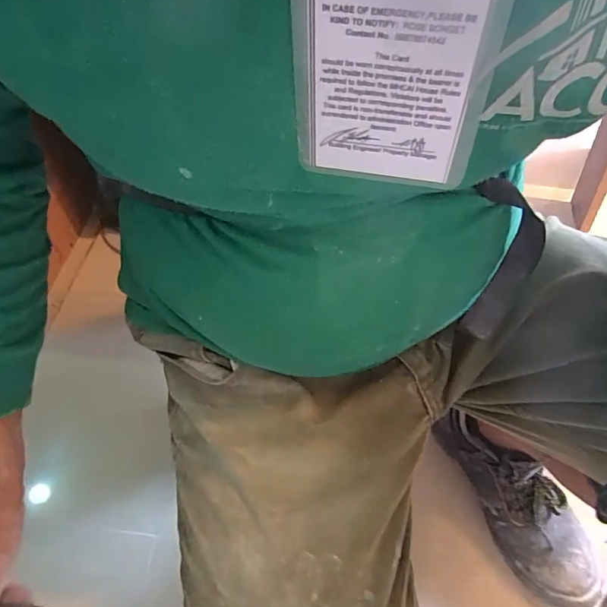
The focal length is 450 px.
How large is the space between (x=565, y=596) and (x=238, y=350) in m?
0.52

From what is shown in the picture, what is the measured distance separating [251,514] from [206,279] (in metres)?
0.18

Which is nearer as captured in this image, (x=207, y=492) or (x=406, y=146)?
(x=406, y=146)

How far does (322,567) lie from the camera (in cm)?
32.9

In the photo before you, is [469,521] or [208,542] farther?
[469,521]

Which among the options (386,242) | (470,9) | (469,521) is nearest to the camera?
(470,9)

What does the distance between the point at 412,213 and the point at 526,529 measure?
1.675 ft

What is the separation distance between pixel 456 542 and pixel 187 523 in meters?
0.42

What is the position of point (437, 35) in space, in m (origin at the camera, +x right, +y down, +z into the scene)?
(0.044, -0.089, 0.145)

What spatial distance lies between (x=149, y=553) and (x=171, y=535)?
3.3cm

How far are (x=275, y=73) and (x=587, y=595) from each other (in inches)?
26.06

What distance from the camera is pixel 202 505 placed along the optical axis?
0.35 metres

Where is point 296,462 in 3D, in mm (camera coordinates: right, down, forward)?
(-5, 118, 347)

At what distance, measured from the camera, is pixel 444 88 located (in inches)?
6.19

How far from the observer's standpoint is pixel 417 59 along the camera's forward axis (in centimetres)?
15.2

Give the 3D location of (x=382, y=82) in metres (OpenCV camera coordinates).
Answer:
(0.029, -0.081, 0.162)

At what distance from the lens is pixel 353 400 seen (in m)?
0.36

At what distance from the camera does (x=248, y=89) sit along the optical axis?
168 mm

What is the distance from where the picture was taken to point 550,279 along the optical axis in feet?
1.11

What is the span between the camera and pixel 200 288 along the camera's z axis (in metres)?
0.30

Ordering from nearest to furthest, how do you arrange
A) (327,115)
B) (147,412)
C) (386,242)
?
1. (327,115)
2. (386,242)
3. (147,412)

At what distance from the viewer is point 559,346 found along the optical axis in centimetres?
32.2

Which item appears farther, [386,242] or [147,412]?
[147,412]
